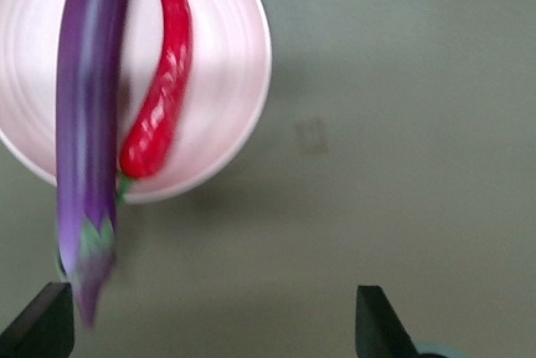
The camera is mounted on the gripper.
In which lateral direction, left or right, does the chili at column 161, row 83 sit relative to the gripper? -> left
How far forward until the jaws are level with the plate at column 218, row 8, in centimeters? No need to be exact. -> 18 cm
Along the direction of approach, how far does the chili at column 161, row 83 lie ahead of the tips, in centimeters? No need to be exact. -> 16 cm
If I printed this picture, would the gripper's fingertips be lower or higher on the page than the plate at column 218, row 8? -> lower
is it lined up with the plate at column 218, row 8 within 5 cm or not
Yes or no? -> no
